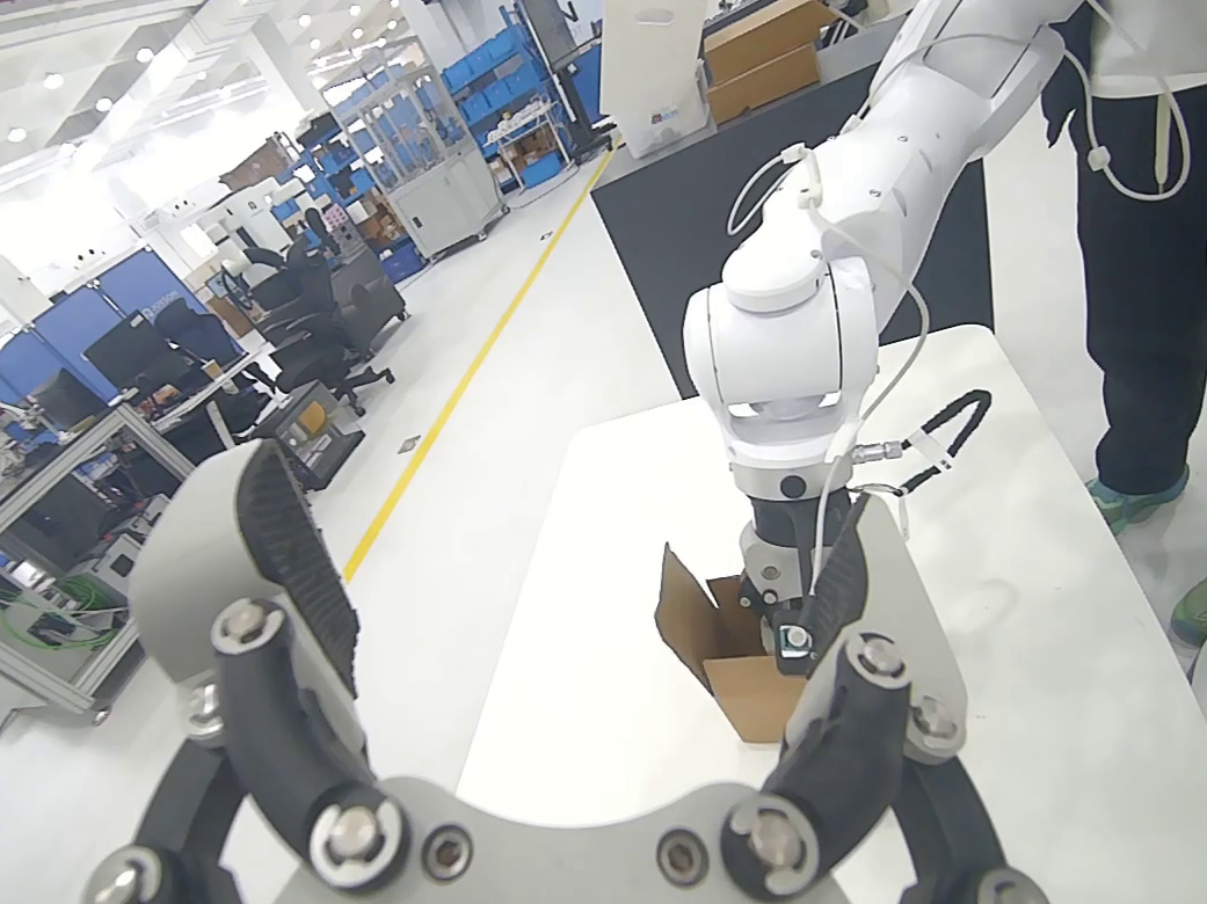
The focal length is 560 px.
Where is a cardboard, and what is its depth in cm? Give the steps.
Pixel: (729, 97)
Edge pixels: (709, 106), (817, 60)
Span in the image = √((817 - 709)² + (106 - 60)²) = 117 px
Actual span ≈ 21.0 cm
Distance = focal length · actual span / span in the image = 560 · 21.0 / 117 = 100.5 cm
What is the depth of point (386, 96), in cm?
559.3
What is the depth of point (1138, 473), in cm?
98.5
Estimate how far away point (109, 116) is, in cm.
631.5
